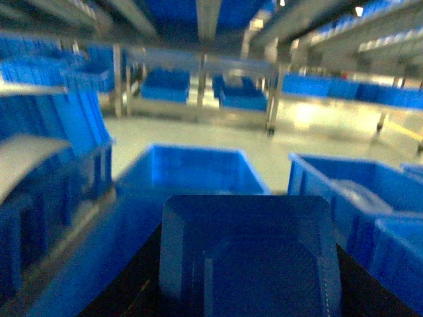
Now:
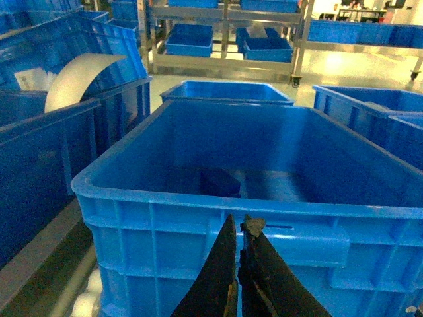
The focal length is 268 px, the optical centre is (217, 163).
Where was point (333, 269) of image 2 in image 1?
out of view
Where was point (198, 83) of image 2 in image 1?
[167, 149]
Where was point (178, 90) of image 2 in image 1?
[141, 162]
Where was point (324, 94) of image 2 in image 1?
[301, 168]
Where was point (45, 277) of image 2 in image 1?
out of view
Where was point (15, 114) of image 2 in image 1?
out of view
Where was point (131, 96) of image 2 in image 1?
[85, 168]
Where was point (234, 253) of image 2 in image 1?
on the gripper
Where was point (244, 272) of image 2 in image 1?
on the gripper
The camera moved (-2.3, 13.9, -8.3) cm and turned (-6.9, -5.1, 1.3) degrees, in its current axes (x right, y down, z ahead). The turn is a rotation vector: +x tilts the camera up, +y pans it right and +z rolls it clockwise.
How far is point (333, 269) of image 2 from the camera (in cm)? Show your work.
Same point in image 1: out of view, so can't triangulate
Depth by eye ≈ 21.3 cm
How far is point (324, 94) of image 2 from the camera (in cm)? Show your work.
Same point in image 1: (301, 168)
Lens distortion: small
Corrected for the turn = (301, 168) rotated by (6.9, 5.1, -1.3) degrees = (328, 133)
Parallax in y = 133 − 94 = 39 px
Pixels from centre = 133 − 163 = -30 px
Depth = (focal length × move down − pixels from centre × move ahead) ÷ parallax = (268 × 13.9 − (-30) × (-8.3)) ÷ 39 = (3725.2 − 249) ÷ 39 = 3476.2 ÷ 39 = 89.1 cm
